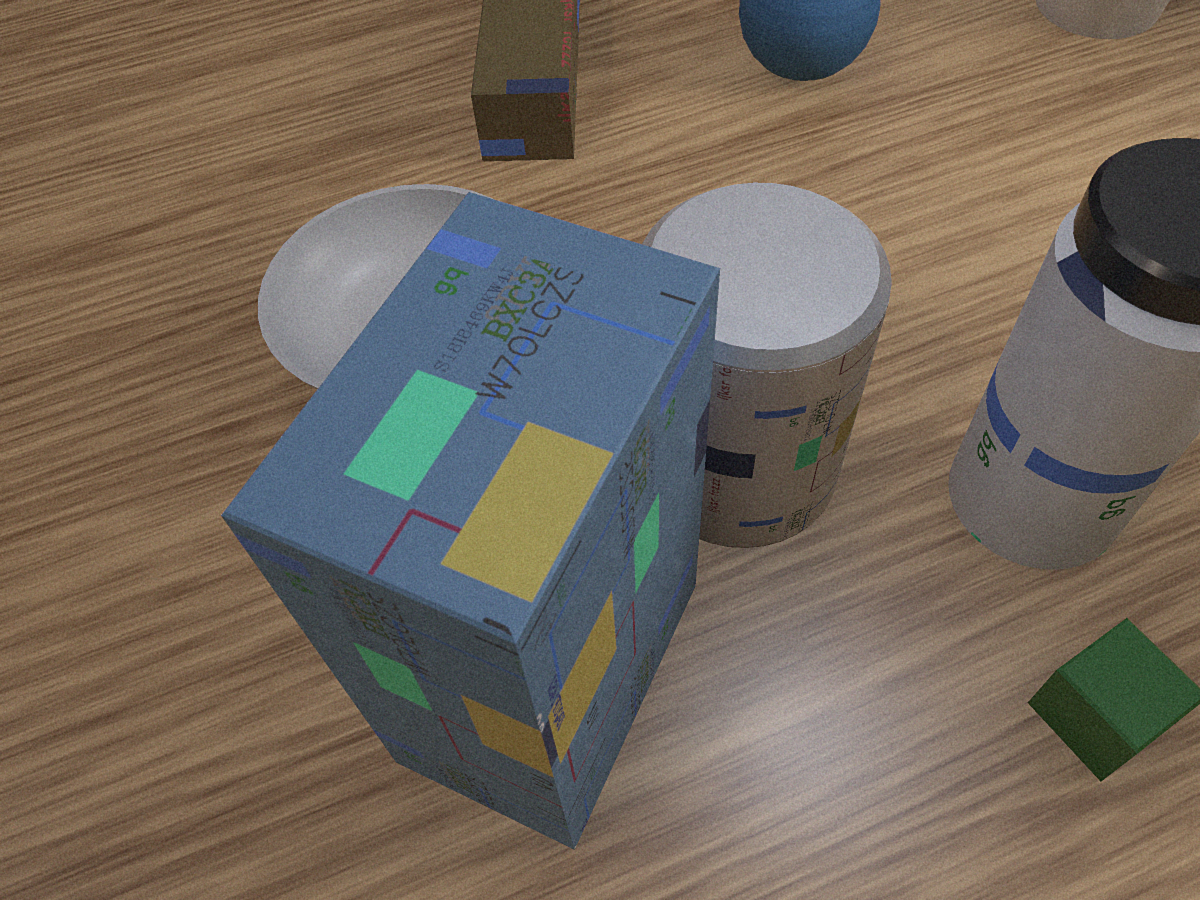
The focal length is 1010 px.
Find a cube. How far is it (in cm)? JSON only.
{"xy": [1115, 698], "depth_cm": 29.8}
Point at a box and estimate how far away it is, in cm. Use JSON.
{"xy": [501, 504], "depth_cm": 19.2}
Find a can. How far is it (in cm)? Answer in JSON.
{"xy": [780, 350], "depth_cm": 27.5}
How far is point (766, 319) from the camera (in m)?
0.280
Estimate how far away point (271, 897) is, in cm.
30.6
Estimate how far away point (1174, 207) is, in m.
0.251
